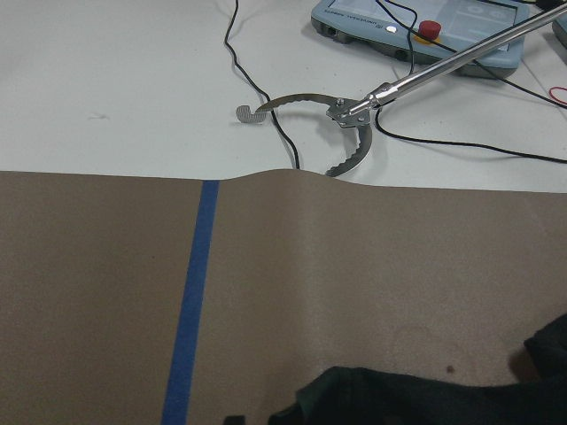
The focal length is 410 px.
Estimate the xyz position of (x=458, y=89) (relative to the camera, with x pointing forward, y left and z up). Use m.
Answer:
(0.543, -0.230, 0.165)

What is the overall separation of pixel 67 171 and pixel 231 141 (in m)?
0.166

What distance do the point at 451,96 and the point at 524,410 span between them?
446 mm

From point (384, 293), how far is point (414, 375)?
4.2cm

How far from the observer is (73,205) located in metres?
0.238

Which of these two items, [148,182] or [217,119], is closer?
[148,182]

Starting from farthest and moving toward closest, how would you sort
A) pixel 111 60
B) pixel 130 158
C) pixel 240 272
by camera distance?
pixel 111 60, pixel 130 158, pixel 240 272

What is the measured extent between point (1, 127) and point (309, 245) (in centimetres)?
40.1

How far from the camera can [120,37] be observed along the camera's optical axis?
0.583 m

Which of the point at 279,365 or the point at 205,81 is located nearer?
the point at 279,365

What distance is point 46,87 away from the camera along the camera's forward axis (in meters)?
0.496

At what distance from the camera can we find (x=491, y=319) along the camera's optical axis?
205 millimetres

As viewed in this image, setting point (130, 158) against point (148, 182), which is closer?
point (148, 182)

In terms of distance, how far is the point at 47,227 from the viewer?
0.227m

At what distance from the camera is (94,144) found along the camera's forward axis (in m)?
0.433

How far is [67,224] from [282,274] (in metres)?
0.123

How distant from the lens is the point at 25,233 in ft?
0.733

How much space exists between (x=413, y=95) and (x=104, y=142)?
0.375 m

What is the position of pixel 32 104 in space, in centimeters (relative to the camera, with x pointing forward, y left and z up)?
(47.1, 28.9, 12.6)

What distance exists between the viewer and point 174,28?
2.003ft

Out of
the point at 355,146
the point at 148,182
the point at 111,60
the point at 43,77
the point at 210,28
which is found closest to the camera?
the point at 148,182

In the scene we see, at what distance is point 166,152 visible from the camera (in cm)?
43.2

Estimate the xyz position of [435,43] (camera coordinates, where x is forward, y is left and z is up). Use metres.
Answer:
(0.548, -0.202, 0.228)
